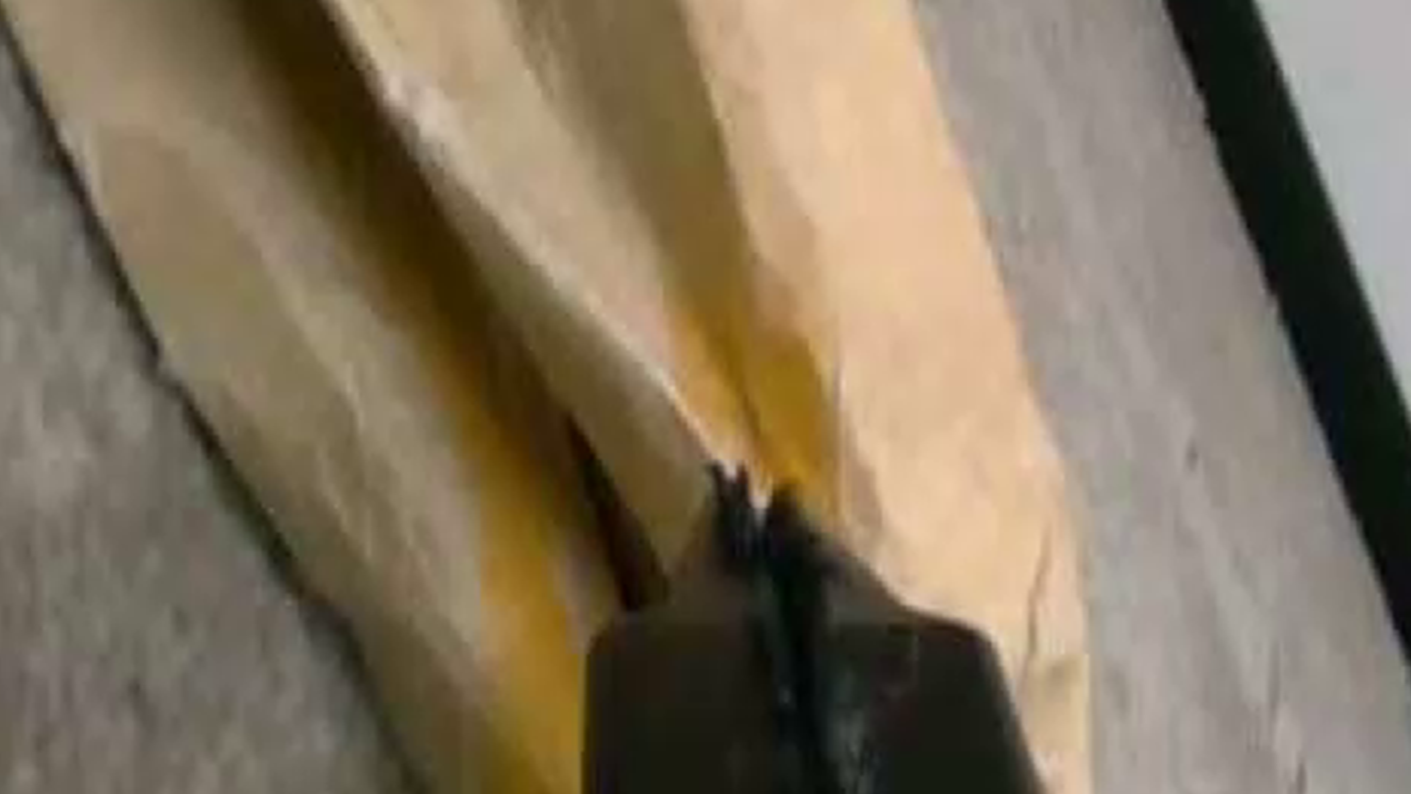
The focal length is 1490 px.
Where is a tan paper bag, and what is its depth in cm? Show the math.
Location: (591, 159)
Edges: (128, 266), (915, 31)
Span in the image = √((915 - 128)² + (266 - 31)²) = 821 px
Real span ≈ 9.4 cm
Distance = focal length × real span / span in the image = 1490 × 9.4 / 821 = 17.1 cm
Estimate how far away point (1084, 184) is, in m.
0.564
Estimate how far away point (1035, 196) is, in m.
0.492
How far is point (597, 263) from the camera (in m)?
0.168
